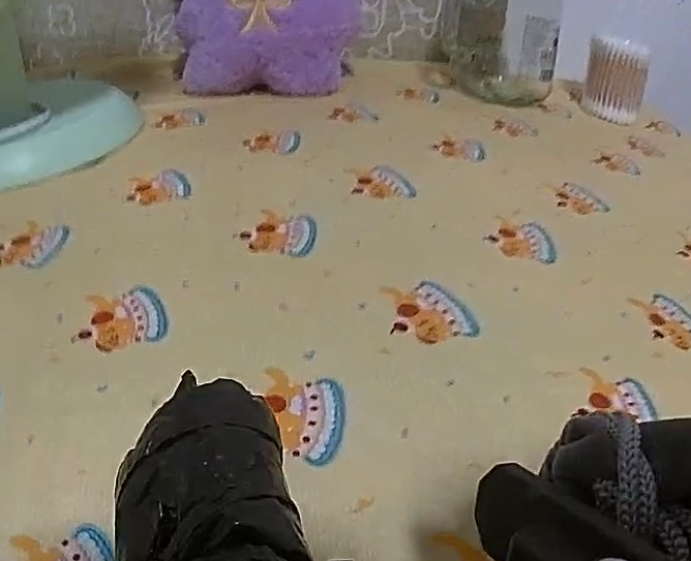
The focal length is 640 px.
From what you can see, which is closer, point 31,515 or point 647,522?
point 647,522

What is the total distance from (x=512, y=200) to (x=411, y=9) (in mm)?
305

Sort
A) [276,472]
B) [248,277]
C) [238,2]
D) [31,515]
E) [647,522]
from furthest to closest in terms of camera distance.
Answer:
[238,2] > [248,277] > [31,515] > [276,472] > [647,522]

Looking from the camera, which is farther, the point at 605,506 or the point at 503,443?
the point at 503,443

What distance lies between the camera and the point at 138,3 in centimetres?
51.0

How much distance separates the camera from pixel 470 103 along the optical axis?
19.40 inches

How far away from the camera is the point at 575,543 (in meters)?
0.09

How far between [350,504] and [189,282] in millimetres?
123

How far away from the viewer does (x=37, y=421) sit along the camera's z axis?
18.4cm

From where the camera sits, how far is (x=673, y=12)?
597 mm

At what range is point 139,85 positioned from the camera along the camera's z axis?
0.48m

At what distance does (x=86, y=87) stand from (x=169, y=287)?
0.829ft

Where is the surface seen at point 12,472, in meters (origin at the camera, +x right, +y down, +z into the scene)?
(-0.099, 0.055, 0.165)

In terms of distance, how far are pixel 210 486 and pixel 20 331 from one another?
148 mm

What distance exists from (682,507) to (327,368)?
0.14 m

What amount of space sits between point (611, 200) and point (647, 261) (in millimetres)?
69

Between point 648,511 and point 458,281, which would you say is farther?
point 458,281

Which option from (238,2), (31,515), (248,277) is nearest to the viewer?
(31,515)

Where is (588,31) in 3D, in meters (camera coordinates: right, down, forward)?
(0.258, -0.268, 0.600)

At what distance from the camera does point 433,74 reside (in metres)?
0.55

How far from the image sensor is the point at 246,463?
0.12 m

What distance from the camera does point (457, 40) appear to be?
500mm

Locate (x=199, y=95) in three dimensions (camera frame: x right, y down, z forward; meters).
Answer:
(-0.106, -0.146, 0.469)
